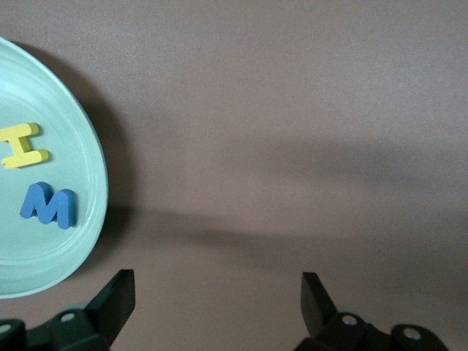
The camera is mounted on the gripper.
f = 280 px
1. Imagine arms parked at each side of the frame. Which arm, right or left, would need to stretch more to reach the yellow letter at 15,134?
right
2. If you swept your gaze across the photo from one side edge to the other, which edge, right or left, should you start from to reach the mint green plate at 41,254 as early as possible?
left
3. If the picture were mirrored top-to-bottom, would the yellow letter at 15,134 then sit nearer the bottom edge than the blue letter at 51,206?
yes
